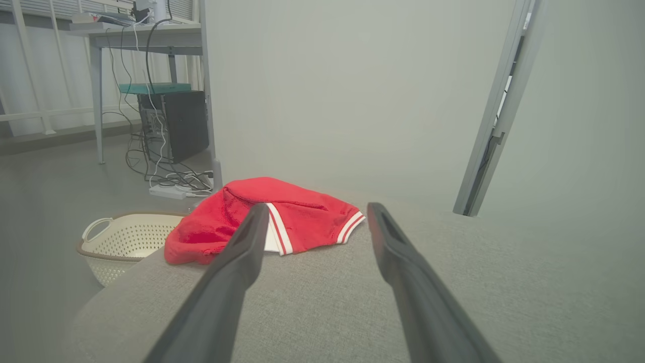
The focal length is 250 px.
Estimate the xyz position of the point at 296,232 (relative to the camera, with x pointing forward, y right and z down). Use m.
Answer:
(0.343, -0.036, 0.055)

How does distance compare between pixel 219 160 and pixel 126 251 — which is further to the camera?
pixel 219 160

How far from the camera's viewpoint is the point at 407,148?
0.774m

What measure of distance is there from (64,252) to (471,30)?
149.0cm

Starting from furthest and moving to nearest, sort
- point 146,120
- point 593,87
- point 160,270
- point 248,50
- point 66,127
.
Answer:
point 66,127, point 146,120, point 248,50, point 593,87, point 160,270

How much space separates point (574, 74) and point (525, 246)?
514 millimetres

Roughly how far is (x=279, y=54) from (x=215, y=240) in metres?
0.725

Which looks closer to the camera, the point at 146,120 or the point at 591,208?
the point at 591,208

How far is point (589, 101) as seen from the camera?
57.3 cm

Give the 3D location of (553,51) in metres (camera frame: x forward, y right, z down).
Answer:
(0.572, 0.564, -0.346)

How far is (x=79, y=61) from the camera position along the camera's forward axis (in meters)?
1.699

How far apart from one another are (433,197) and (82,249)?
1070 millimetres

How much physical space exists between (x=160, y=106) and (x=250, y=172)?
0.791 meters

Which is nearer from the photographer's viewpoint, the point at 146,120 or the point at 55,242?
the point at 55,242

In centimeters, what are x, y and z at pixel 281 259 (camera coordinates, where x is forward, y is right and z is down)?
(31.9, -5.3, 8.7)

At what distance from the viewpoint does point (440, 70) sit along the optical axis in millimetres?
670

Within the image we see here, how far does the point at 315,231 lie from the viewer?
346 millimetres

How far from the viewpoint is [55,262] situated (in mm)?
802

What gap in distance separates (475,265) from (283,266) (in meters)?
0.251

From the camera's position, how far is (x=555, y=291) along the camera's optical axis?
0.945ft

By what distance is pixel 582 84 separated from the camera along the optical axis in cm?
56.9

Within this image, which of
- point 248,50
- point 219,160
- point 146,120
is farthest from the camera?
point 146,120

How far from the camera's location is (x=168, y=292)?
0.269 metres
